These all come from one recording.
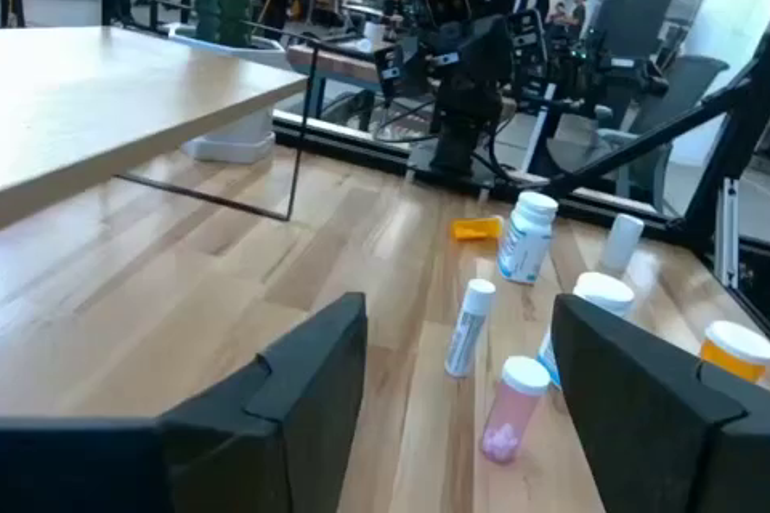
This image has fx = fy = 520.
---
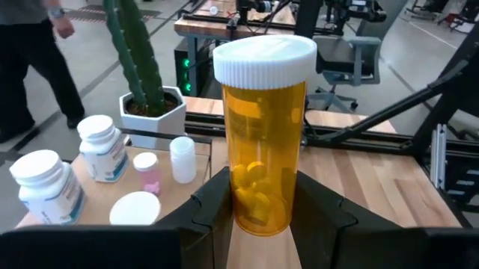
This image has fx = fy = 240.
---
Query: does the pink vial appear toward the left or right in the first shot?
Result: Right.
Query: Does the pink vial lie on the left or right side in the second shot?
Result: Left.
